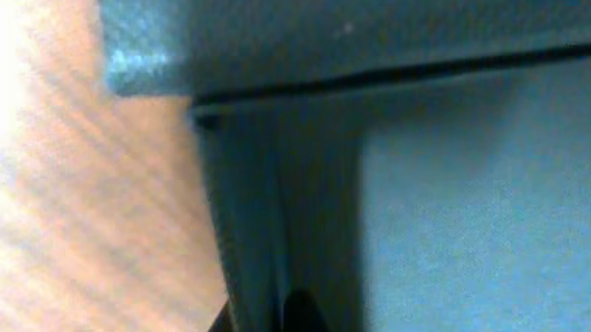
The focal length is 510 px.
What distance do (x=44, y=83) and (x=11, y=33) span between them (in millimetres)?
12

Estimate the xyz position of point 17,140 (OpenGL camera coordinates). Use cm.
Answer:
(-6.3, 0.6, -11.1)

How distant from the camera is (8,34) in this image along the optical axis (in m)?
0.10

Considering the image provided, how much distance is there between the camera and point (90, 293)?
0.13 m

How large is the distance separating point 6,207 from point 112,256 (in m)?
0.03

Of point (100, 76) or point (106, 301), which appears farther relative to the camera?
point (106, 301)

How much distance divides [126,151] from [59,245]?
3.0 centimetres

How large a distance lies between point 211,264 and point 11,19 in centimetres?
8.2

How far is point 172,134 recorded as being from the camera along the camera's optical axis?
0.12 m

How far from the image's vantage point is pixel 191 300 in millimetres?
147

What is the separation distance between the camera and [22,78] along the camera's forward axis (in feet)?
0.35

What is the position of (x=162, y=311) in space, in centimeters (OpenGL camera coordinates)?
(-3.9, -4.2, -14.5)

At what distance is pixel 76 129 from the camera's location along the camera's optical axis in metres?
0.12

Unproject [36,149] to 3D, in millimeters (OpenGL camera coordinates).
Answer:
(-60, 4, -113)

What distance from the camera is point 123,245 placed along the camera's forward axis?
13.2 centimetres

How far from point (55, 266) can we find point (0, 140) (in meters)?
0.04

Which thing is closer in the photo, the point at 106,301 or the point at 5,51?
the point at 5,51

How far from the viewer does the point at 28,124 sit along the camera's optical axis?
0.363 feet

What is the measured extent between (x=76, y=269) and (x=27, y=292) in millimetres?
13

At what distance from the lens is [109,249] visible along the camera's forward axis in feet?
0.43
